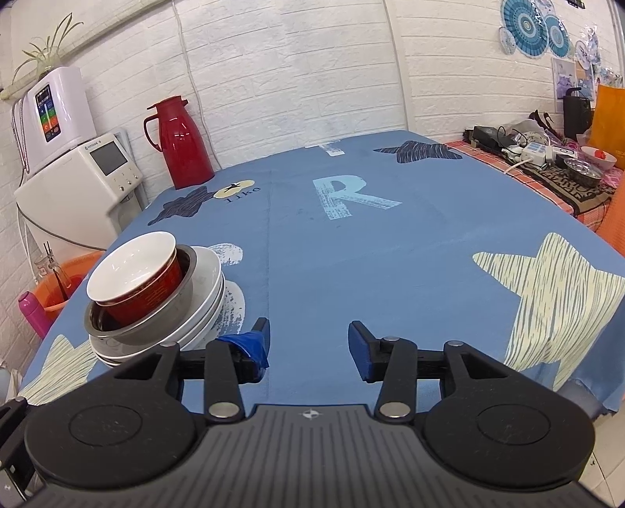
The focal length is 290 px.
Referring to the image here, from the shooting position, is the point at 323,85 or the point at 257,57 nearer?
the point at 257,57

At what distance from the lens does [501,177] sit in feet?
1.493

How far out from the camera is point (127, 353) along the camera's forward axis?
221 mm

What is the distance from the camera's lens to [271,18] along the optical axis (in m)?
0.699

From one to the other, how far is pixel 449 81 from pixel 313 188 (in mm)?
768

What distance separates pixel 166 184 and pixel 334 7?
0.852 meters

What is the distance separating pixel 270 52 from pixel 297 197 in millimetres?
585

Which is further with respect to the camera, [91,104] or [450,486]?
[91,104]

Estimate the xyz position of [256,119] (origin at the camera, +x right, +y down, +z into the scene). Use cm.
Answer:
(-18.5, -44.3, 87.9)

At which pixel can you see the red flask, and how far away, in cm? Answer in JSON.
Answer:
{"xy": [182, 145], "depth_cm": 78.4}

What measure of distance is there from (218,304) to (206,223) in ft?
0.997

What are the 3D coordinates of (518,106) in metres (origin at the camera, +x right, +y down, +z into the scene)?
(0.892, -0.640, 0.903)

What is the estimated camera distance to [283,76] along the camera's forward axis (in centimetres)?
81.1

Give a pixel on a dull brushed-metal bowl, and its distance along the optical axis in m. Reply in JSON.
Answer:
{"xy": [172, 313], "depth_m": 0.240}

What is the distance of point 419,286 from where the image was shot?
0.283 metres

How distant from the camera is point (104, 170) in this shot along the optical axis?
693 millimetres

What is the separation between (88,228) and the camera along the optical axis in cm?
73.4

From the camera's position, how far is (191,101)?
81.3cm

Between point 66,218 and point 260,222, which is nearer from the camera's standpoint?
point 260,222
